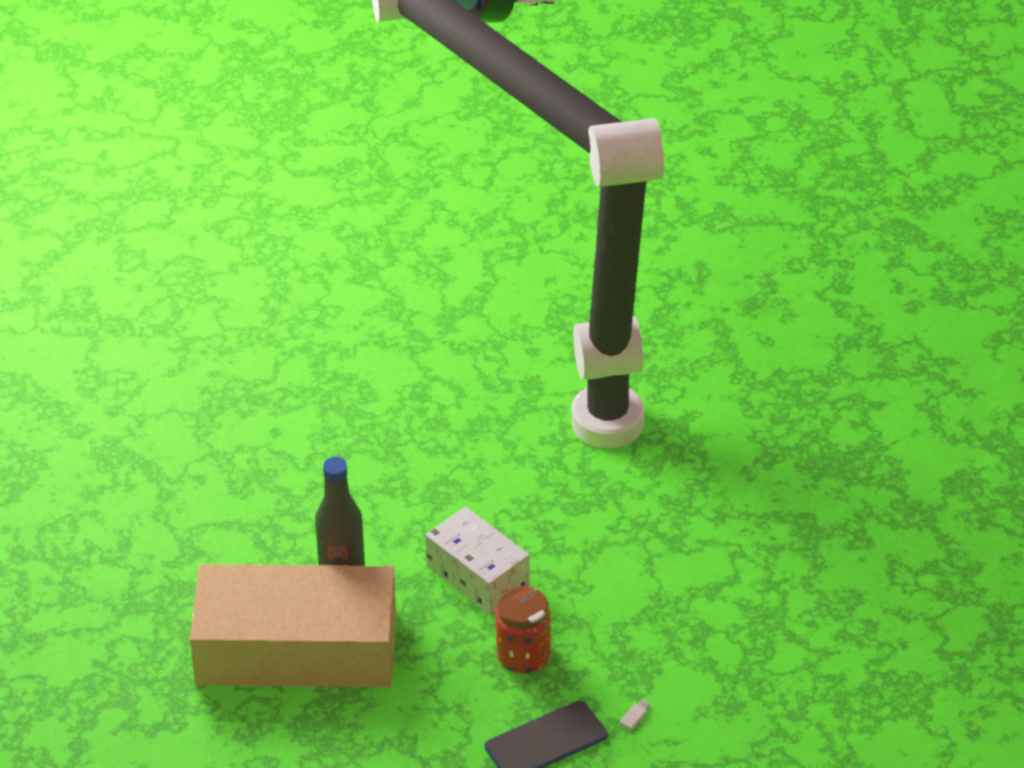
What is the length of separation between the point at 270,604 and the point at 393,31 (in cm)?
125.2

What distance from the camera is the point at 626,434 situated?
474.2 cm

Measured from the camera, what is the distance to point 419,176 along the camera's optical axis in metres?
5.158

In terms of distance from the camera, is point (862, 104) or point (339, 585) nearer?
point (339, 585)

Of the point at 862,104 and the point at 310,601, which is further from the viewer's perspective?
the point at 862,104

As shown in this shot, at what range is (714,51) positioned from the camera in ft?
17.567

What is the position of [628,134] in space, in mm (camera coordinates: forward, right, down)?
(4296, 140, -299)

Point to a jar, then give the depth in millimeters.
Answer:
(523, 630), 4416 millimeters

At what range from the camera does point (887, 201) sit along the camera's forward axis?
16.751ft

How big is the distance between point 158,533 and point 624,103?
3.500 feet

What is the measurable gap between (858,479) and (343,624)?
744 mm

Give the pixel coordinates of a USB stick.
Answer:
(634,715)

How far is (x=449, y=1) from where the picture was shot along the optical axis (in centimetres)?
458.3

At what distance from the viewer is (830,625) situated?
14.846 ft

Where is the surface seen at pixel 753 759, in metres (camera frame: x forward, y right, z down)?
(4.369, 0.295, 0.458)

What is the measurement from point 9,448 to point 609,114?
0.984m

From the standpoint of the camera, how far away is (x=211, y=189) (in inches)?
202.49

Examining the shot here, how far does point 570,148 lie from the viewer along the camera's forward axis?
5198 millimetres
